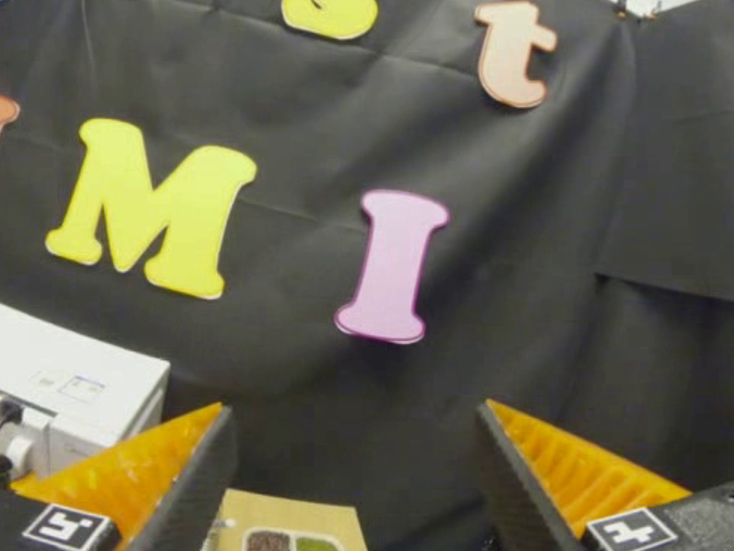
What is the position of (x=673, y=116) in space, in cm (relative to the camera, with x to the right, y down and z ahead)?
(67.5, -36.5, 82.6)

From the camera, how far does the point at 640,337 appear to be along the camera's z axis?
799 mm

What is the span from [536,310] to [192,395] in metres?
0.73

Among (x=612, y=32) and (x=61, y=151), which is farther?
(x=612, y=32)

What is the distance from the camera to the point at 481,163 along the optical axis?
928 mm

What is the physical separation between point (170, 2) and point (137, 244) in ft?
1.88

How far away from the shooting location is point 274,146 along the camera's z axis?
85.8 cm

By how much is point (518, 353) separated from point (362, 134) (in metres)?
0.61

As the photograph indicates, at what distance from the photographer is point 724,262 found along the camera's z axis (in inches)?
25.38

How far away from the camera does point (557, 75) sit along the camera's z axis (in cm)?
93.9

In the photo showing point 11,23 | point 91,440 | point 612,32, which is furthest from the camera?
point 612,32

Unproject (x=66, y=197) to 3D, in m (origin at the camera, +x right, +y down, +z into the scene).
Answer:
(-0.575, -0.155, 0.771)

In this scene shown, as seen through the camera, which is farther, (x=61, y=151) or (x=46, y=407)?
(x=61, y=151)

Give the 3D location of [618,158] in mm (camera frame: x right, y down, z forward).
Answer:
(586, -288, 961)

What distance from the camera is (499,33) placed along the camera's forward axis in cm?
90.3

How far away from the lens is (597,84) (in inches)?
37.51

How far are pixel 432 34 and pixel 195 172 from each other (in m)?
0.59

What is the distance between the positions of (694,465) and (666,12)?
1.15 meters

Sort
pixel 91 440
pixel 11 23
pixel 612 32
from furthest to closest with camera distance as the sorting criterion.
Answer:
1. pixel 612 32
2. pixel 11 23
3. pixel 91 440

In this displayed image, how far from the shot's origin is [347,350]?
0.93m

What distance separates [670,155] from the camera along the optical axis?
0.82 meters

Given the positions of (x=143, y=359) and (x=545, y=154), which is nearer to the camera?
(x=143, y=359)

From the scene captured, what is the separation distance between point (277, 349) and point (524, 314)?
0.51m
